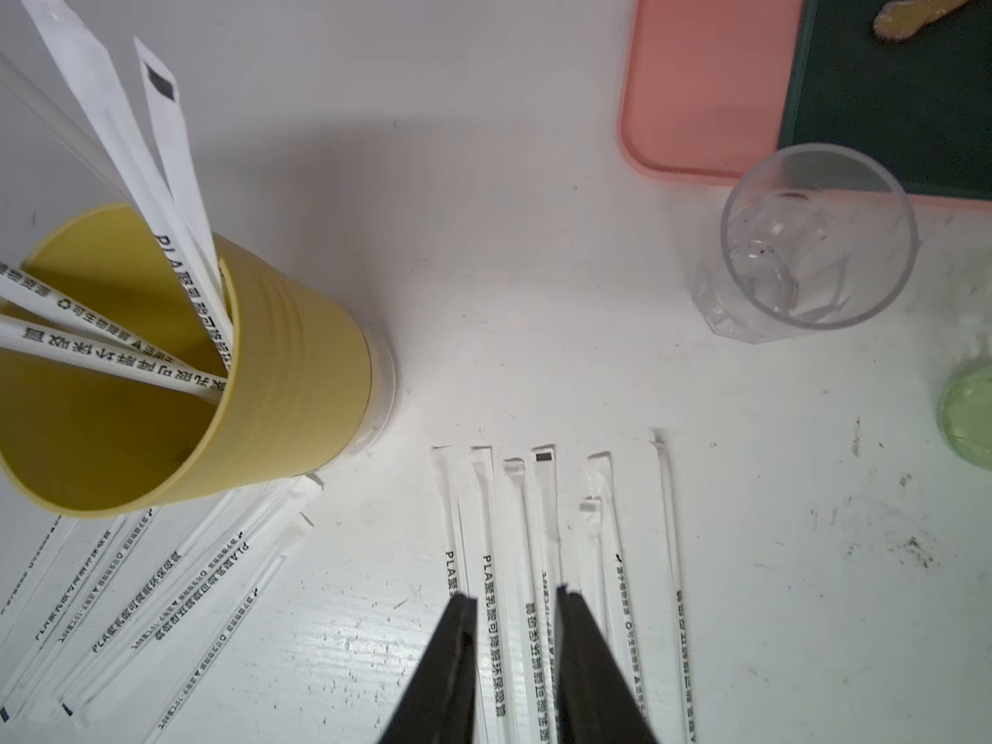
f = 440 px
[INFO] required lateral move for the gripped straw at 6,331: left
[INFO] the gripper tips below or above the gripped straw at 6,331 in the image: below
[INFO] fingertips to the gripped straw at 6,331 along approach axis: 10 cm
